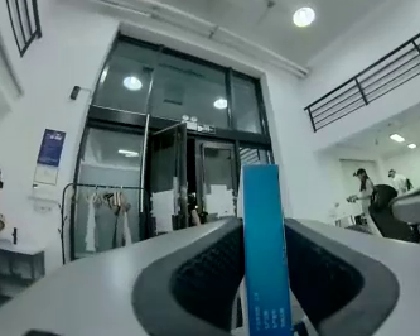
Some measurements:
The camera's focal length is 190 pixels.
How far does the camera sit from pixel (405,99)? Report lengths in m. 2.14 metres from the camera.
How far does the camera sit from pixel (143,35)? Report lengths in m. 3.32 metres from the camera.
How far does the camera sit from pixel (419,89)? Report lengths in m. 1.86 metres from the camera.
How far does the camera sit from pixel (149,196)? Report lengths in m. 2.87 metres from the camera.
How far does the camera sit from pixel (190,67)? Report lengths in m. 3.84 metres from the camera.
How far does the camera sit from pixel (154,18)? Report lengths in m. 3.13 metres from the camera.
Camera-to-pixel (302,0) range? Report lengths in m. Maybe 2.86 metres.
